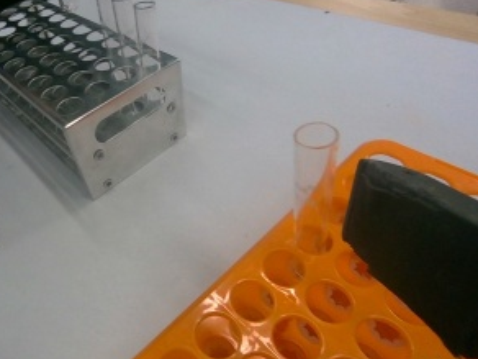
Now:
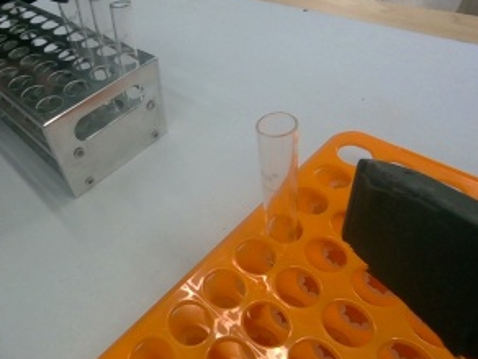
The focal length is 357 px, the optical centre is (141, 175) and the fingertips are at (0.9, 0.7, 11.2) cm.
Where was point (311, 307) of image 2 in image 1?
[344, 323]
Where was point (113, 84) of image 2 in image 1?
[135, 86]
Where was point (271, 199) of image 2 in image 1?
[302, 209]
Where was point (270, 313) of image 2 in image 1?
[297, 327]
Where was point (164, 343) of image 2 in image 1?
[191, 355]
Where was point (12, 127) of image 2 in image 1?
[29, 126]
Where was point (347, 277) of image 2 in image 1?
[381, 293]
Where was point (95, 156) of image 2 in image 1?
[114, 158]
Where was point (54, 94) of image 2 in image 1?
[75, 95]
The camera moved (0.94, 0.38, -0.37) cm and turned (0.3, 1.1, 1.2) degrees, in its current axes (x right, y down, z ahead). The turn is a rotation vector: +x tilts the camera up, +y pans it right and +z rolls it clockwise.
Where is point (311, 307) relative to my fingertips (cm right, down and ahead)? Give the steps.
In image 1: (344, 323)
Lens distortion: small
Corrected for the turn = (344, 323) rotated by (-0.3, -1.1, -1.2) degrees = (338, 319)
Shift in x = 338 - 311 = 27 px
Pixels from centre = 338 - 141 = 197 px
Depth = (focal length * move right - pixels from centre * move ahead) / shift = (357 * 0.94 - 197 * (-0.37)) / 27 = (335.58 - (-72.89)) / 27 = 408.47 / 27 = 15.1 cm
Right of the camera = (x - centre x) * depth / focal length = (311 - 141) * 15.1 / 357 = 7.2 cm
Down from the camera = (y - centre y) * depth / focal length = (307 - 175) * 15.1 / 357 = 5.6 cm
From the fingertips = (right, down, depth) - fingertips = (7.2, 5.6, 15.1) - (0.9, 0.7, 11.2) = (6.3, 4.9, 3.9) cm
If I closed now, would that point be between the fingertips? no
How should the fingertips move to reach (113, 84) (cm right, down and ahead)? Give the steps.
In image 1: (135, 86)
Lens distortion: small
Corrected for the turn = (135, 86) rotated by (-0.3, -1.1, -1.2) degrees = (126, 88)
Shift in x = 126 - 113 = 13 px
Pixels from centre = 126 - 141 = -15 px
Depth = (focal length * move right - pixels from centre * move ahead) / shift = (357 * 0.94 - (-15) * (-0.37)) / 13 = (335.58 - 5.55) / 13 = 330.03 / 13 = 25.4 cm
Right of the camera = (x - centre x) * depth / focal length = (113 - 141) * 25.4 / 357 = -2.0 cm
Down from the camera = (y - centre y) * depth / focal length = (84 - 175) * 25.4 / 357 = -6.5 cm
From the fingertips = (right, down, depth) - fingertips = (-2.0, -6.5, 25.4) - (0.9, 0.7, 11.2) = (-2.9, -7.2, 14.2) cm
If I closed now, would that point be between the fingertips? no
